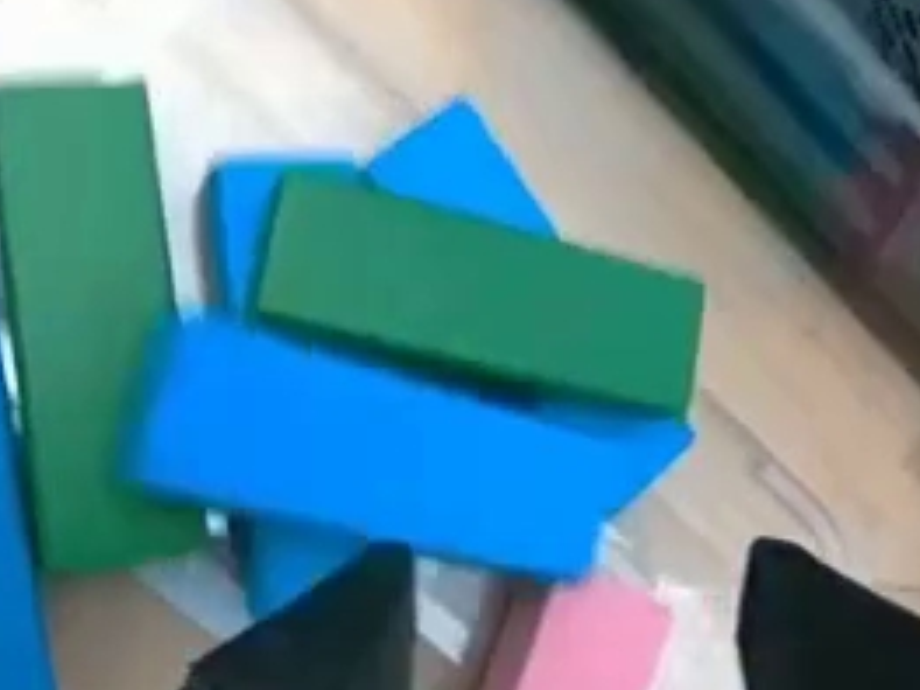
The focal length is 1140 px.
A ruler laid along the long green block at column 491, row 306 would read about 0.073 m.
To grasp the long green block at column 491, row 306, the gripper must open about 0.025 m.
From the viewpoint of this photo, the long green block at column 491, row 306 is 0.179 m away.
